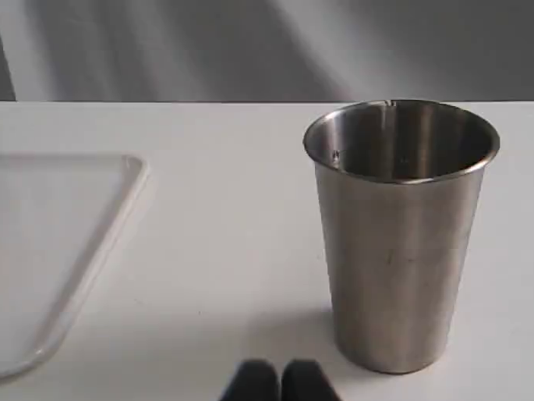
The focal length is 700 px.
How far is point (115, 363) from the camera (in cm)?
39.2
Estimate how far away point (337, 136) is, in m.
0.359
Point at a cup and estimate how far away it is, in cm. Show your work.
Location: (401, 153)
Edges: (344, 353), (412, 99)
Size in the image = sqrt((412 - 344)^2 + (353 - 99)^2) = 263 px
Physical size: about 14.0 cm
Distance from the camera = focal length * physical size / size in the image = 700 * 14.0 / 263 = 37.3 cm
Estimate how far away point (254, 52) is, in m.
1.047
